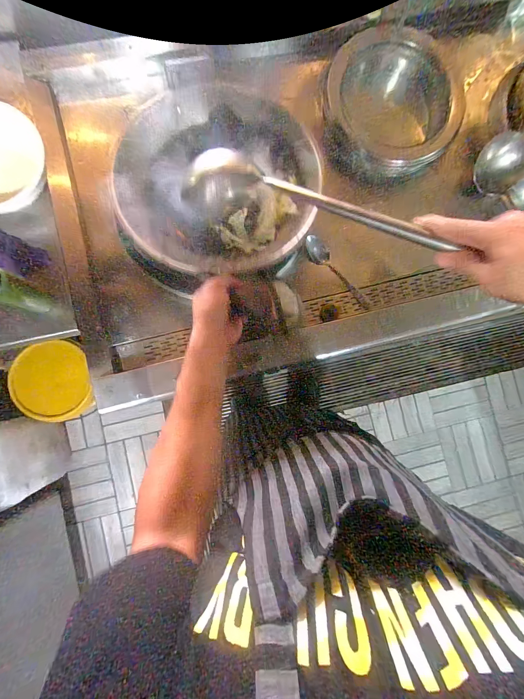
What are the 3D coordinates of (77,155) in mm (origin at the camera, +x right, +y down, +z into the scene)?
(-388, -409, 629)

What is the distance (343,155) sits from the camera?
2.256 feet

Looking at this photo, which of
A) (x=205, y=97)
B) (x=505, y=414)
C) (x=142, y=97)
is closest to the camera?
(x=205, y=97)

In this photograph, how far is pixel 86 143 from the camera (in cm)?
63.7

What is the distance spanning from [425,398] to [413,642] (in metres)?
1.401

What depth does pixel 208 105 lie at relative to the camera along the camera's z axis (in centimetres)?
53.6

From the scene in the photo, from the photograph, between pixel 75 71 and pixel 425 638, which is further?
pixel 75 71

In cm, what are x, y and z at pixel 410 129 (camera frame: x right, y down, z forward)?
(34.4, -50.9, 69.2)

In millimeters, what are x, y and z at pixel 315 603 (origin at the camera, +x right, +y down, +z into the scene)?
(35, 164, 192)

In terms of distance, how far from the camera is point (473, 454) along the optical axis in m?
1.432

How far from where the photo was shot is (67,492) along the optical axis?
1.254 m

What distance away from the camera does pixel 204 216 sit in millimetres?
529

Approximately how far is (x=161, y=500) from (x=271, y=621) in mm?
198

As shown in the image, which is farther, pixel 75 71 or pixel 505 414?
pixel 505 414

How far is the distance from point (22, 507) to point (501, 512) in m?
1.990

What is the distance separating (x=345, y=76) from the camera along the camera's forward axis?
63.9cm

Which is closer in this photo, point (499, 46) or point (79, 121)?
point (79, 121)

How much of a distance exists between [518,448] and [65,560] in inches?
81.78

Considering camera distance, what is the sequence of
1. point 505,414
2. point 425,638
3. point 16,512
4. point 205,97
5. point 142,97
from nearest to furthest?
point 425,638 → point 205,97 → point 142,97 → point 16,512 → point 505,414

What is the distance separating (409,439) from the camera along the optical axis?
140.3cm

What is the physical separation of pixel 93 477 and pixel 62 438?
0.232 metres

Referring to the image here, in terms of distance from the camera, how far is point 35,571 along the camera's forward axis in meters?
1.046

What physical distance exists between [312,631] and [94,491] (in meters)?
1.444
